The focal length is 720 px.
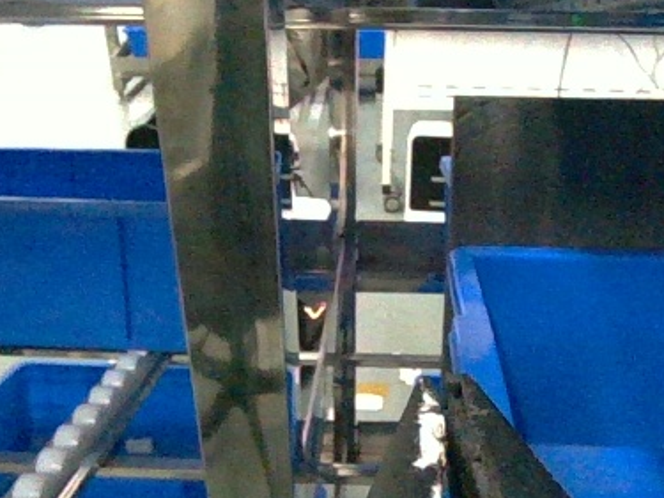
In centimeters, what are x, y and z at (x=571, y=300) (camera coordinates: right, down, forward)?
(17.7, 3.8, 51.9)

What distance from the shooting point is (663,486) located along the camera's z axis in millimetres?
520

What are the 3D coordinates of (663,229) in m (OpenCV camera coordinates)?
(0.245, -0.015, 0.514)

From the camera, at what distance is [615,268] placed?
507 millimetres

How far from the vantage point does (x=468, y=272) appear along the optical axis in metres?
0.48

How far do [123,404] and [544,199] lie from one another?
448 mm

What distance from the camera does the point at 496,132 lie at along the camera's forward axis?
0.51 meters

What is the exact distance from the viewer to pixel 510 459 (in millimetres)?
78

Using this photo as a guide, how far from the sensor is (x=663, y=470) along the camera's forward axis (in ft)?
1.75

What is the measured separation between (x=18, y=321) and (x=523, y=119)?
0.57 m

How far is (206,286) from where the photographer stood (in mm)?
249

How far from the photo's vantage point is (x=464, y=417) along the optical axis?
8.7 centimetres

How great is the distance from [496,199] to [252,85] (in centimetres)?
33.7

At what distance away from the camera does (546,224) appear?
52.2 cm

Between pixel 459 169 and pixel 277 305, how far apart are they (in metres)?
0.30

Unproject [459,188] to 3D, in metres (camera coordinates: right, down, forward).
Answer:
(0.094, -0.045, 0.521)

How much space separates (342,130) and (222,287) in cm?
67.9
